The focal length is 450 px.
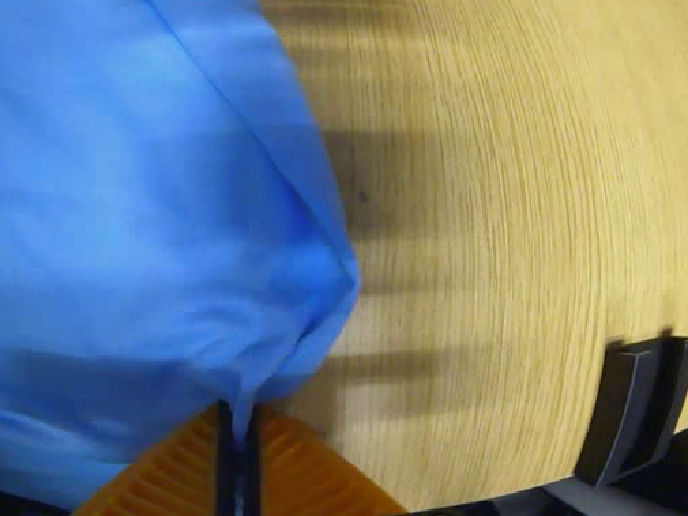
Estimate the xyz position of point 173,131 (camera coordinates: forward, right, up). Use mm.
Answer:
(130, -54, 47)

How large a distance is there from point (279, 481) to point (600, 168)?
0.18 meters

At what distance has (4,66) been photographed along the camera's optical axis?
0.386ft

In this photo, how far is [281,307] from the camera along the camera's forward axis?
0.445 feet

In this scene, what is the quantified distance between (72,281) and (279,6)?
143 mm

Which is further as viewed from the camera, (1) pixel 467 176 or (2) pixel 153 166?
(1) pixel 467 176

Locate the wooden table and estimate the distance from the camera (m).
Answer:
[555, 132], 0.163 m

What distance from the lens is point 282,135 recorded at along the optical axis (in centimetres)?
13.8

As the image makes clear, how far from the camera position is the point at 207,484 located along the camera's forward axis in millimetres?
93

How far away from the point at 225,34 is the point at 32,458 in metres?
0.20

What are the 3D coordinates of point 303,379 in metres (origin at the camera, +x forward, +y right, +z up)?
(0.139, -0.012, -0.045)

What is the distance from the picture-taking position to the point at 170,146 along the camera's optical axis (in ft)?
0.42

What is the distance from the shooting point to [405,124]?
0.498ft

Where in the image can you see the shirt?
(51, 173)

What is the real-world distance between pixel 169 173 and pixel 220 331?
0.06 meters

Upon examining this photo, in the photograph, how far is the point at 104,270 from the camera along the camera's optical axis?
0.414 feet

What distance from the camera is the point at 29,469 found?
121 millimetres
